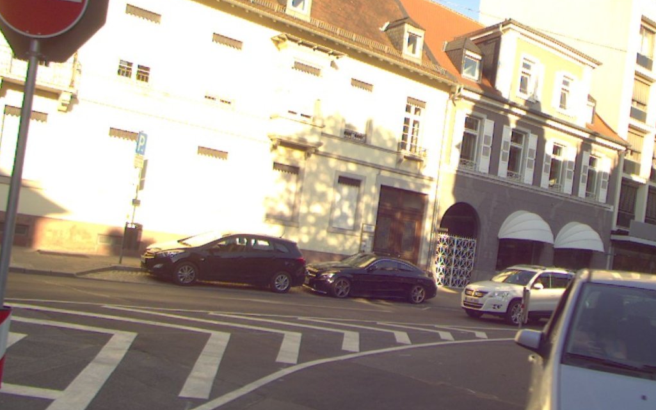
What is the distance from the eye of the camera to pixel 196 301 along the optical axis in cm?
1337

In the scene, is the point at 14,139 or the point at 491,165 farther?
the point at 491,165

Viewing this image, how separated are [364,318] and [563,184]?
65.8 feet

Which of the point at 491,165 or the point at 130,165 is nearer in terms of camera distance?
the point at 130,165

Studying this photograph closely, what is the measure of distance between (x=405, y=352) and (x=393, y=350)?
0.19 meters

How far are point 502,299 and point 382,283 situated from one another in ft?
13.3

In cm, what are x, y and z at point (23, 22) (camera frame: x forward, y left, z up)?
(418, 185, 107)

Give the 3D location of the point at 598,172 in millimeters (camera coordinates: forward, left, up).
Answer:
(32078, -14261, 1694)

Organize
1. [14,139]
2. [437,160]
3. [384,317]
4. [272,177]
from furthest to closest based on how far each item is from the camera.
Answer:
[437,160], [272,177], [14,139], [384,317]

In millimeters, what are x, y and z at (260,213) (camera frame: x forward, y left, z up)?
(22224, 2281, -271)

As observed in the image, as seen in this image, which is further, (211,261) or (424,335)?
(211,261)

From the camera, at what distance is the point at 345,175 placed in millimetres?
23979

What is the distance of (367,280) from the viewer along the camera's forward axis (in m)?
18.9

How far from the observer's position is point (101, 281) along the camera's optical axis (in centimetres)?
1523

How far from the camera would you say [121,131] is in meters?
19.9

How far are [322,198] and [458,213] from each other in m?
8.24

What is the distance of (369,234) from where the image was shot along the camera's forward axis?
24540 millimetres

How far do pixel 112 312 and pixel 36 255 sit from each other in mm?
8700

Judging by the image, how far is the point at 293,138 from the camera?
22.1 metres

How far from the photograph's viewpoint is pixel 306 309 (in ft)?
47.3

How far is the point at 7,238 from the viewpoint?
18486 mm

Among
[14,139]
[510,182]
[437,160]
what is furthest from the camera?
[510,182]

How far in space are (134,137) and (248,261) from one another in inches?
234
